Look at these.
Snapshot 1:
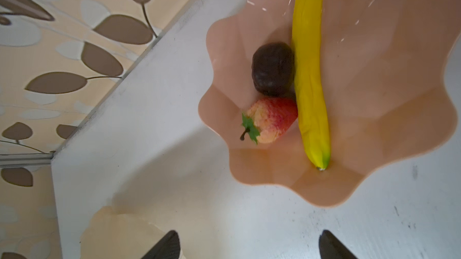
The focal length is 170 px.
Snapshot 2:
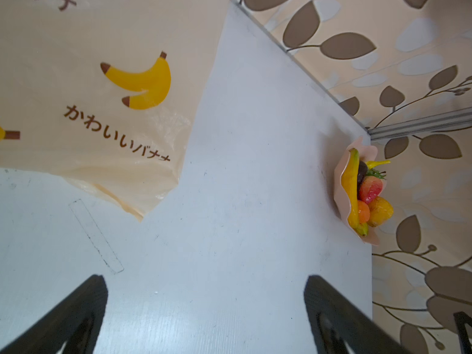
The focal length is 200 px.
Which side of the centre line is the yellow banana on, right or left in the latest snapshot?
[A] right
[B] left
B

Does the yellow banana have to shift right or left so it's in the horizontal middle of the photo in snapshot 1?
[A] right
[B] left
B

